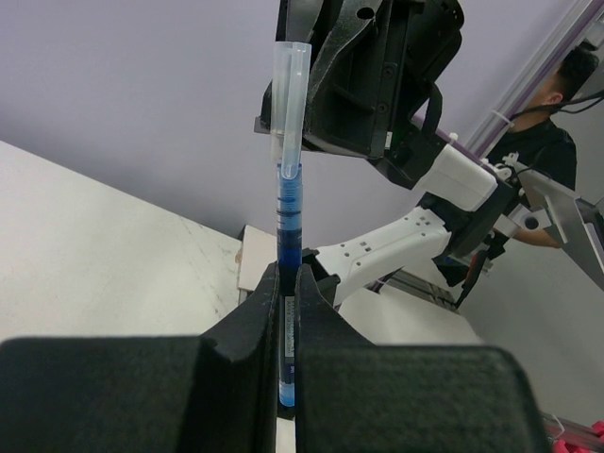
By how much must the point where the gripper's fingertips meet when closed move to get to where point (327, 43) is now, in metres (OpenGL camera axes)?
(0.016, 0.102, -0.005)

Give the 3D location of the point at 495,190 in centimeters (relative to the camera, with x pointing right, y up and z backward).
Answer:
(24.5, 5.1, -47.6)

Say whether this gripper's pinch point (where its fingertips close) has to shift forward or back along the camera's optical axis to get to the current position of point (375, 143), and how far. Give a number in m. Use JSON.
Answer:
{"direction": "forward", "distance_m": 0.043}

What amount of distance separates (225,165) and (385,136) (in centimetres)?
52.8

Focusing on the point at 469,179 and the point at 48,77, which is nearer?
the point at 469,179

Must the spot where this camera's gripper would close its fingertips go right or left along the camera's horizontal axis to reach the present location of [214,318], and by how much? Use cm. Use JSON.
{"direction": "left", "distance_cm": 12.0}

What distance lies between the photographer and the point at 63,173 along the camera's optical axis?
0.584 meters

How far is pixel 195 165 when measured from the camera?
67.2 centimetres

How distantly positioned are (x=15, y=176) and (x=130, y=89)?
214 millimetres

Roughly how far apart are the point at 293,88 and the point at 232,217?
625mm

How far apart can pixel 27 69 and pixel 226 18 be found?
0.321 meters

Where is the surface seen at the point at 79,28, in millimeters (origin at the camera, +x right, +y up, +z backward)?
(-345, 304, -551)

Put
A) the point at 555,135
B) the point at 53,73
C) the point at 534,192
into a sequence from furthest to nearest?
the point at 555,135 → the point at 534,192 → the point at 53,73

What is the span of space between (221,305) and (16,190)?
1.062ft

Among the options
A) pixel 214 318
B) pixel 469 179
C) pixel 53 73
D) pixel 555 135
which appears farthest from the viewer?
pixel 555 135

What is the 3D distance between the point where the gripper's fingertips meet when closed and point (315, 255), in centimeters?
29.8

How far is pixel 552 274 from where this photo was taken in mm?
2262

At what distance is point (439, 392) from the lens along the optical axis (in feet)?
0.104

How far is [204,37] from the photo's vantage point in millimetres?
575

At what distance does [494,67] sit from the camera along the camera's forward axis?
629 millimetres

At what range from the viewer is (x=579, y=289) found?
2.094 metres

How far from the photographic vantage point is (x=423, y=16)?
0.815 feet

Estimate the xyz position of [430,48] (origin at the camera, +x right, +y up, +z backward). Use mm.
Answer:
(89, 131, -264)

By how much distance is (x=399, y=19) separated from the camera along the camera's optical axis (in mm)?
198

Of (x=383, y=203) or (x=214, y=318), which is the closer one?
(x=214, y=318)

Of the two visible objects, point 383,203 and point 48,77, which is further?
point 383,203

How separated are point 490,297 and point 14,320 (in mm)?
2786
